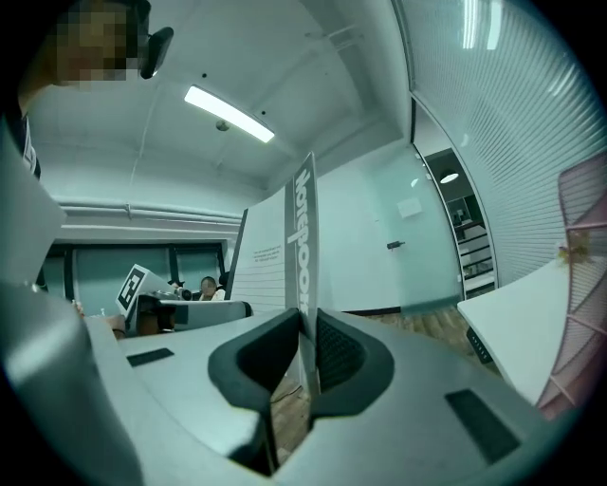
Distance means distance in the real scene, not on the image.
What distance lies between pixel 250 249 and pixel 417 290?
2.14 metres

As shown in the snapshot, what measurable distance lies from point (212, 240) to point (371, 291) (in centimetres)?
267.5

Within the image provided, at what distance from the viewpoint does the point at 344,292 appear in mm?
2060

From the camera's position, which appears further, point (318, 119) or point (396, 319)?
point (318, 119)

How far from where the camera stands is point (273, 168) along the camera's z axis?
294.0cm

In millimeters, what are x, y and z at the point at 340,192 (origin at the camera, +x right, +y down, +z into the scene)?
(588, -780, 2208)

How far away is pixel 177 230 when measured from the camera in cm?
171.4

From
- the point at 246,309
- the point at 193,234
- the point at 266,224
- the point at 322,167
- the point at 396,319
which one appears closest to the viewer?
the point at 246,309

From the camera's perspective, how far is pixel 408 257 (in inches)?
63.69

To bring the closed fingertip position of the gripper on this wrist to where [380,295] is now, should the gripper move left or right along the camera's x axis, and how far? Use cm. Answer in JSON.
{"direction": "right", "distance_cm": 106.4}

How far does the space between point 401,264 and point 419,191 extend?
1.01m

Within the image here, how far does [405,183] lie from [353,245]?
1.16 m

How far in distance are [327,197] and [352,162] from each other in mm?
719

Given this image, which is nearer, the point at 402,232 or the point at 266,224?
the point at 266,224

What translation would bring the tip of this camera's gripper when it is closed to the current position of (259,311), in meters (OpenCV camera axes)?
(-0.040, 0.021, 0.031)

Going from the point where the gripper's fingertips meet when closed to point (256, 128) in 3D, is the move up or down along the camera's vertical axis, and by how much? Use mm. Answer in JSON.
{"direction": "up", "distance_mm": 1482}

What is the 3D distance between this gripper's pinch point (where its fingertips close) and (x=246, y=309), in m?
0.07

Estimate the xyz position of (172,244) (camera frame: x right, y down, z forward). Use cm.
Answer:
(-209.1, 6.1, 179.4)

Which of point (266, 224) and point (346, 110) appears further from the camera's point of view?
point (346, 110)

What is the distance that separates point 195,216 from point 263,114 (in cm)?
190.0

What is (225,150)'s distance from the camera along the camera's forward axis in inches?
83.83

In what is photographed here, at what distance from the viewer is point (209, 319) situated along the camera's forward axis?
117 mm

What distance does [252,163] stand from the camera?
264.2cm

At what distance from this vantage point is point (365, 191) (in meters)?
1.98

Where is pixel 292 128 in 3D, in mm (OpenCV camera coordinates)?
(-211, -2000, 2179)

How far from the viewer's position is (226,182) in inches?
96.91

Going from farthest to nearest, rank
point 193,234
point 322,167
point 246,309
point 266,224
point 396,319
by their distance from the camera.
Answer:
point 322,167
point 193,234
point 396,319
point 266,224
point 246,309
